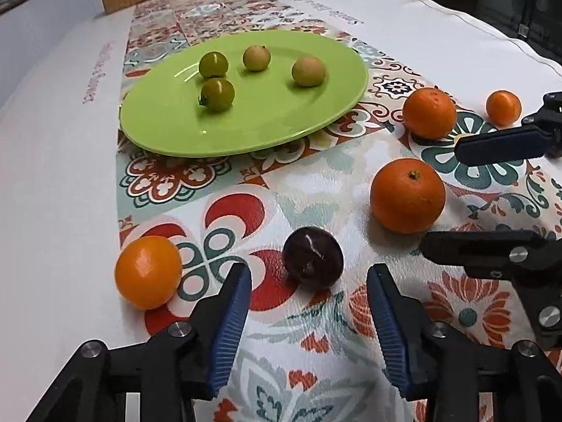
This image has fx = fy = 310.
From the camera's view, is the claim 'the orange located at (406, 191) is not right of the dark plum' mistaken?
yes

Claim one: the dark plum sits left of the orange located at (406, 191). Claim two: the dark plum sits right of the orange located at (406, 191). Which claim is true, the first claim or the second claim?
the first claim

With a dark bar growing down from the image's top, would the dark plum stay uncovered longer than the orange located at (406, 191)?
yes

